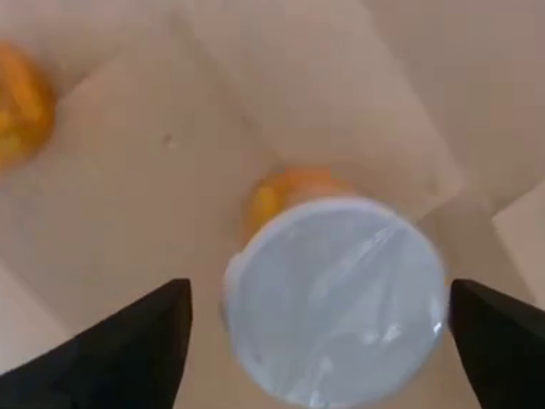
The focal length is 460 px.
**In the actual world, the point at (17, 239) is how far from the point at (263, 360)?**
4 in

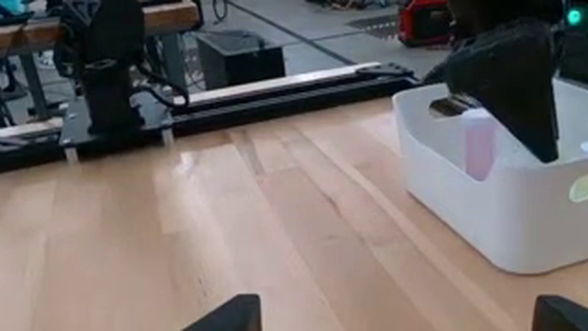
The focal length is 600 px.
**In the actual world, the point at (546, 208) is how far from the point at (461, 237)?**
4 in

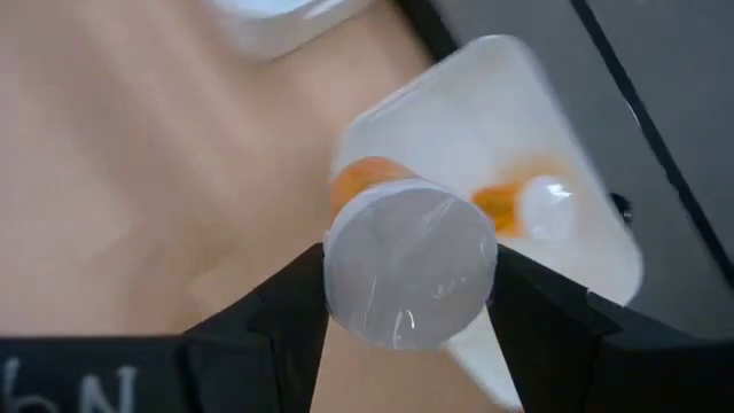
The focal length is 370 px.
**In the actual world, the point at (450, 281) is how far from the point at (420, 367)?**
9 in

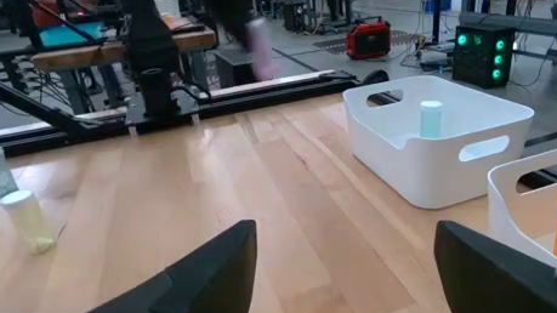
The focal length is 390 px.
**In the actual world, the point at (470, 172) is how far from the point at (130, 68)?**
22 in

